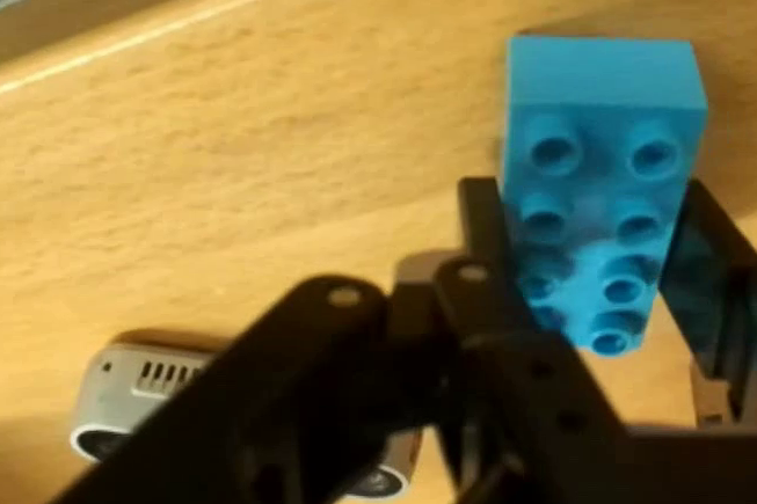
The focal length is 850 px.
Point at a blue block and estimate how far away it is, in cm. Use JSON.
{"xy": [608, 106], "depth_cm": 13.4}
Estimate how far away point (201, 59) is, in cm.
16.2
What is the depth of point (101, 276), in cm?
20.7
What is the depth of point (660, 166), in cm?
14.0
